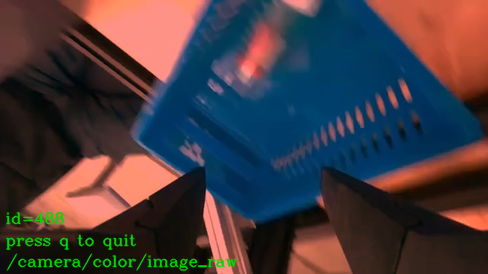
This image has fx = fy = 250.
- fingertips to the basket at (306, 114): Right by 3 cm, then up by 1 cm, then forward by 8 cm
